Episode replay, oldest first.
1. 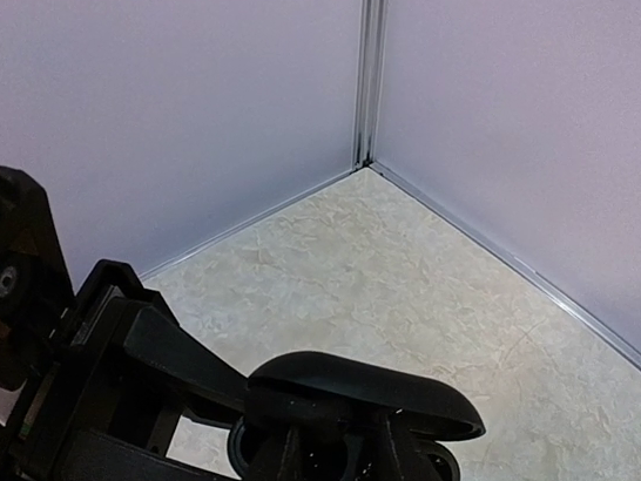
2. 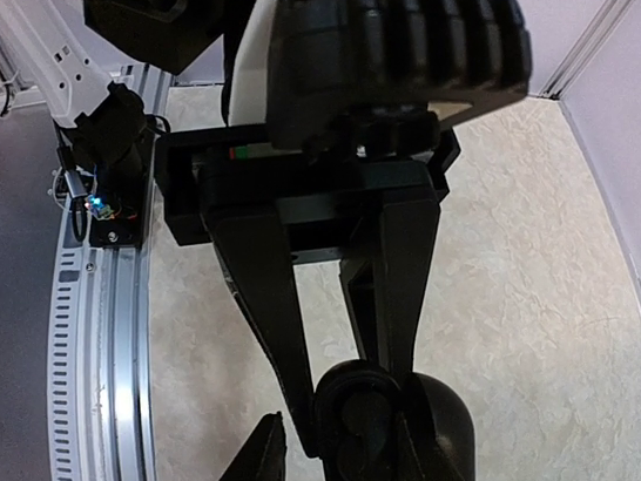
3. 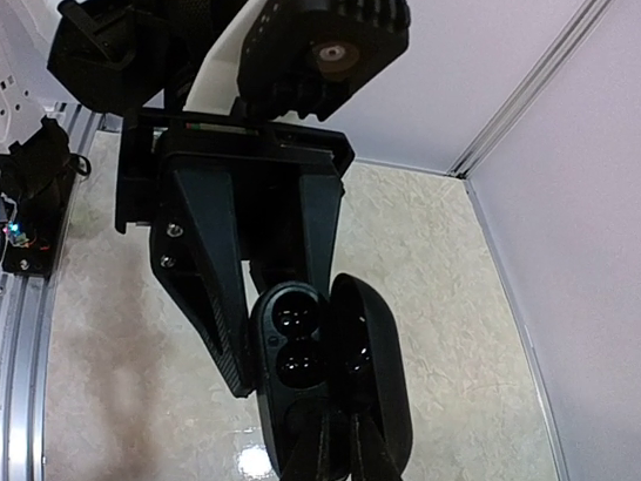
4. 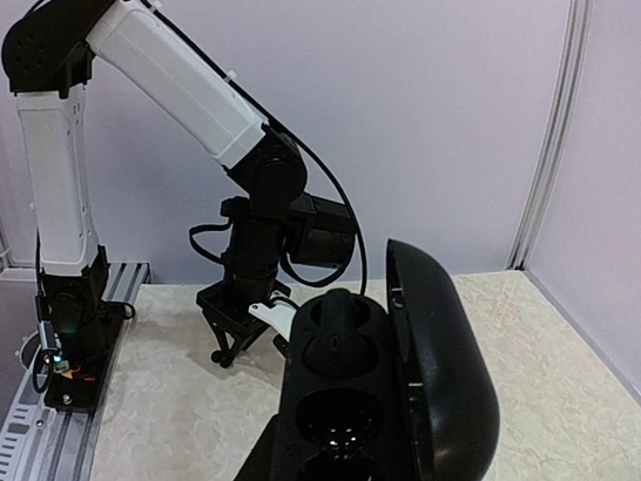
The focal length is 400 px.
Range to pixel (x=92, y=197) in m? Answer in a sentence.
The camera is separated from pixel (x=92, y=197) by 0.60 m.
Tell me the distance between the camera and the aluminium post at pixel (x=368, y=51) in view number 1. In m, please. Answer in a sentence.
The camera sees the aluminium post at pixel (x=368, y=51) in view number 1 at a depth of 0.64 m.
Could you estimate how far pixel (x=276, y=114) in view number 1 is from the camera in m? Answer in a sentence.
From where the picture was taken, pixel (x=276, y=114) in view number 1 is about 0.62 m away.
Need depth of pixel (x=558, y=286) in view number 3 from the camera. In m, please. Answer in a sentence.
Measured from the camera, pixel (x=558, y=286) in view number 3 is 0.60 m away.
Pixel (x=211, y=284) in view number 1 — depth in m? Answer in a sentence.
The distance between the camera and pixel (x=211, y=284) in view number 1 comes out to 0.57 m.
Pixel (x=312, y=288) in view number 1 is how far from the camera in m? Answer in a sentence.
Relative to the camera, pixel (x=312, y=288) in view number 1 sits at a depth of 0.56 m.
